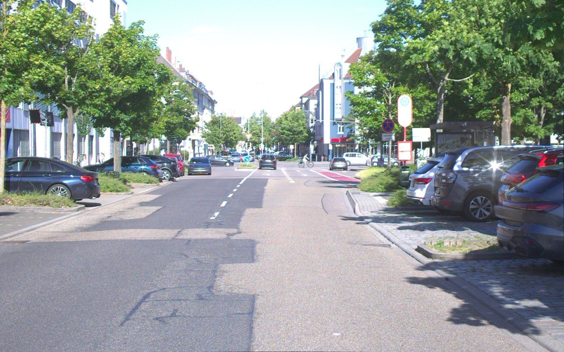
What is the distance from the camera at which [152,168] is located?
2070 inches

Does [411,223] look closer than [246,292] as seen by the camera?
No

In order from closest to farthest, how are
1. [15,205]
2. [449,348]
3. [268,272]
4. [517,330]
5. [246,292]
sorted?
[449,348]
[517,330]
[246,292]
[268,272]
[15,205]

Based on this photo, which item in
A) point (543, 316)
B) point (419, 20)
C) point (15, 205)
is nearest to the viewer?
point (543, 316)

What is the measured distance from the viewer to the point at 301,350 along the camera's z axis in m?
7.78

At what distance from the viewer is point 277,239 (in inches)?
678

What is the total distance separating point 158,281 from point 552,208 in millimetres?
4804

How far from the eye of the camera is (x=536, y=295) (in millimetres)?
10799

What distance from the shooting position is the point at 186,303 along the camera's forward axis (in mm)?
10123

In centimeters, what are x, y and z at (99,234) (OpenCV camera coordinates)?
(-331, 113, 1844)

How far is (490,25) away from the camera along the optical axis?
2822cm

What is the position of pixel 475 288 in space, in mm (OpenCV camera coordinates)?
(2221, 1315, 11419)

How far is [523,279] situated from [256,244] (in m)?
5.33

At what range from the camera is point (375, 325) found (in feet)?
29.5

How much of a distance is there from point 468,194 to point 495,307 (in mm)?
11356

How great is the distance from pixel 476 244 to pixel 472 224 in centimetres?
489

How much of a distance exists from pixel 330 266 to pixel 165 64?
36151mm

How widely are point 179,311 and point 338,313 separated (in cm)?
152

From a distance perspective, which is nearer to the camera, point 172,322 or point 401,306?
point 172,322

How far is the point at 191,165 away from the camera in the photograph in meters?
73.7

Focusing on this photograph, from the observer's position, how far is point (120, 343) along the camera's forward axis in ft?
26.4

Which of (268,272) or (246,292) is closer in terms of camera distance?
(246,292)

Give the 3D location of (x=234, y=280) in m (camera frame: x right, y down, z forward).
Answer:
(-0.54, 1.27, 11.86)
